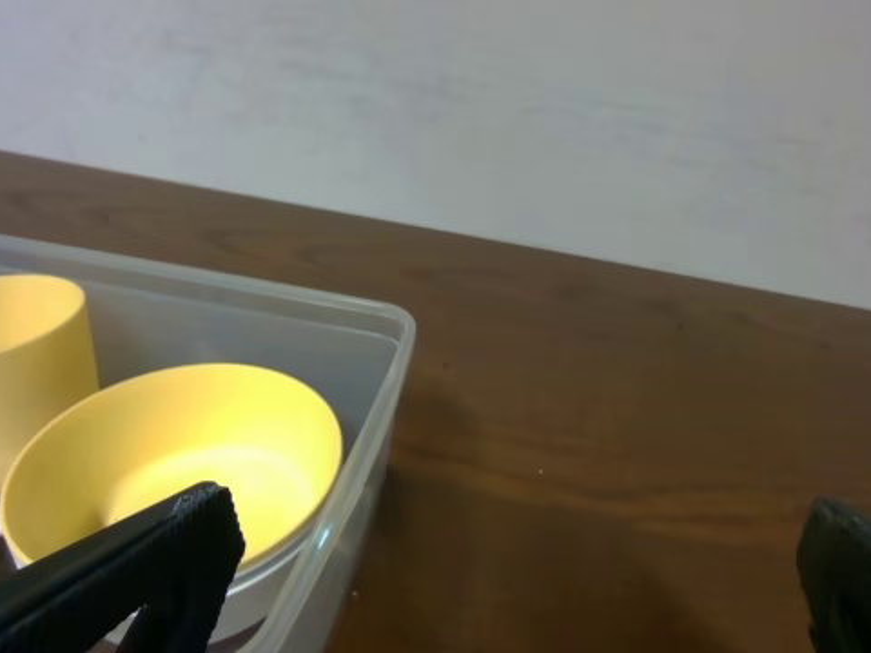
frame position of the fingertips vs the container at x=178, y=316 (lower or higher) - lower
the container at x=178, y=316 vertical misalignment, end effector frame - down by 0.045 m
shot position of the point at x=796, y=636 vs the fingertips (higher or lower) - lower
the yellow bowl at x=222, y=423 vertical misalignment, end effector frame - down by 0.090 m
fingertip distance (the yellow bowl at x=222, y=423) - 0.235 m
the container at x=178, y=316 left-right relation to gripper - left
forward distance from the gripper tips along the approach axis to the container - 0.190 m
